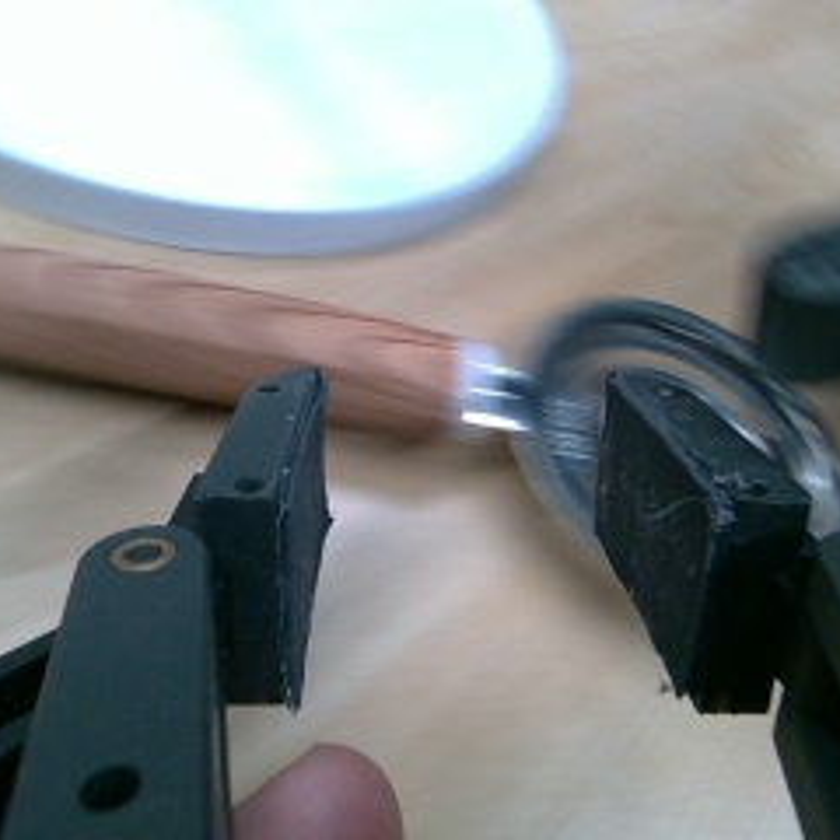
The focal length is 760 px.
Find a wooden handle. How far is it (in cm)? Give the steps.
Location: (138, 327)
Endpoints: (92, 380), (113, 266)
Apparent span = sqrt((113 - 92)**2 + (380 - 266)**2) = 116 px
Actual span ~ 1.9 cm
Depth = focal length * actual span / apparent span = 760 * 1.9 / 116 = 12.4 cm
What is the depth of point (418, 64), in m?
0.207
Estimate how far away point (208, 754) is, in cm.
4.9
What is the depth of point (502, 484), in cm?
14.8
